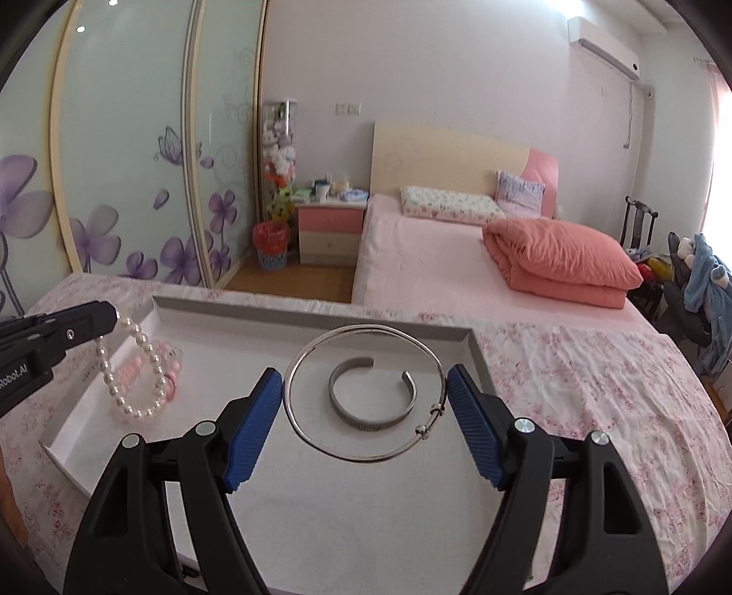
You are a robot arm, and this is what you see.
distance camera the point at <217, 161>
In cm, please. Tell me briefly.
The point at <217, 161> sits 136.2 centimeters from the camera.
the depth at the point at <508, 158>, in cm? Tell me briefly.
The range from the camera to the point at <508, 158> is 171.4 centimeters.
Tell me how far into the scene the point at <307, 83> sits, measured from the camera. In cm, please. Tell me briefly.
The range from the camera to the point at <307, 83> is 158.8 centimeters.
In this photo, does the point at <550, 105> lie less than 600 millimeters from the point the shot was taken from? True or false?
false
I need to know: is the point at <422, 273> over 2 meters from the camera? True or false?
false
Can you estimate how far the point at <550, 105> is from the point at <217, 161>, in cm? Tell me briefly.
The point at <550, 105> lies at a distance from the point at <217, 161> of about 244.0 centimeters.
